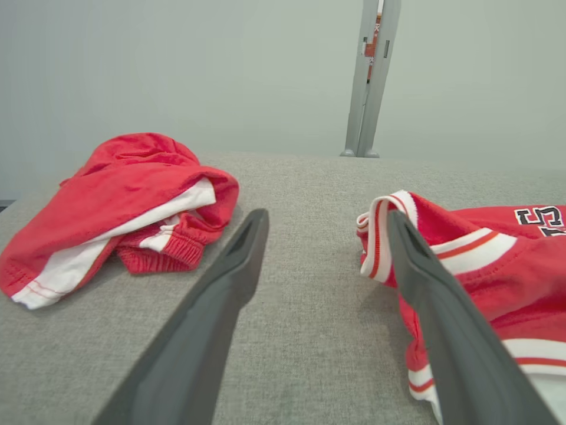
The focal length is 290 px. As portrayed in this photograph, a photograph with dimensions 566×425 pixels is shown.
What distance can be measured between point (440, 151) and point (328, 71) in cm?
37.3

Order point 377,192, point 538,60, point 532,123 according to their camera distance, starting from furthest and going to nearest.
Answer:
point 532,123, point 538,60, point 377,192

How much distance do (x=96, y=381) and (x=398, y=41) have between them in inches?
28.10

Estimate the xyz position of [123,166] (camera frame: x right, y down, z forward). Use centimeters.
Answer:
(-13.8, -4.0, 26.6)

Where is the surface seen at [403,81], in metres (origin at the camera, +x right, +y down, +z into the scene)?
(0.280, -0.306, 0.631)

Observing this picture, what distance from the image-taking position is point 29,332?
20.3 cm

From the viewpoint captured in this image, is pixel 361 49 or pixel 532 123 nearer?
pixel 361 49

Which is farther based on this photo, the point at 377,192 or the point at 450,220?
the point at 377,192

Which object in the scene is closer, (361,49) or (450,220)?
(450,220)

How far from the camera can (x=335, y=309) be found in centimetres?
20.5

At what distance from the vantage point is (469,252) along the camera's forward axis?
5.52 inches

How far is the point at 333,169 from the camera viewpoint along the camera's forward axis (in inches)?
14.87

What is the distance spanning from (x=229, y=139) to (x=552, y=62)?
2.627ft

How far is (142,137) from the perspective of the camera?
352mm

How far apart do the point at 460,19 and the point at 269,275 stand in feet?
2.227

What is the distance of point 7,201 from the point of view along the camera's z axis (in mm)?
830

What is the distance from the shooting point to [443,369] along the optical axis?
61 millimetres

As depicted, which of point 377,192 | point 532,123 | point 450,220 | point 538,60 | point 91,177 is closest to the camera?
point 450,220

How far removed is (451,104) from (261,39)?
0.473 metres

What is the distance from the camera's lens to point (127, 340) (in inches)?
7.70

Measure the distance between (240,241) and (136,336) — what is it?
149 mm

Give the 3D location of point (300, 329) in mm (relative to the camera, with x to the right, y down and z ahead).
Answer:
(12, 78, 196)

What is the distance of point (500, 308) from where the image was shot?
5.58 inches
